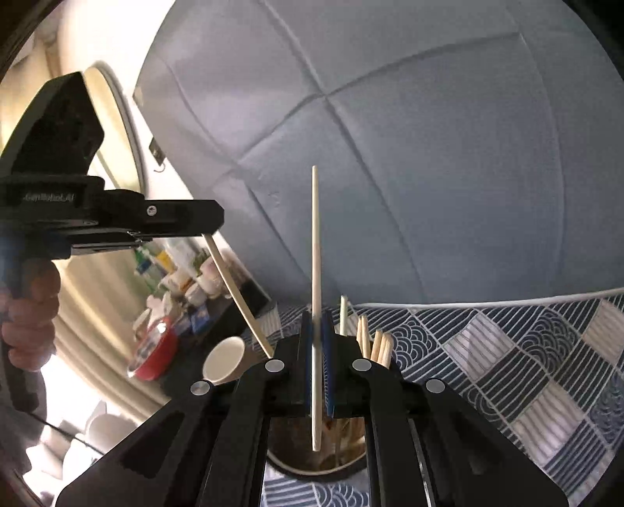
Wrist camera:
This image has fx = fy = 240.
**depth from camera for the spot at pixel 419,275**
~30.5 centimeters

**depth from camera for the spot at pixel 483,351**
~22.7 centimeters

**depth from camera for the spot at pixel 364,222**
~29.4 centimeters

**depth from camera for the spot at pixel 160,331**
~49.5 centimeters

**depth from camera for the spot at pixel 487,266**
~23.5 centimeters

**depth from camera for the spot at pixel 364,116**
~20.0 centimeters

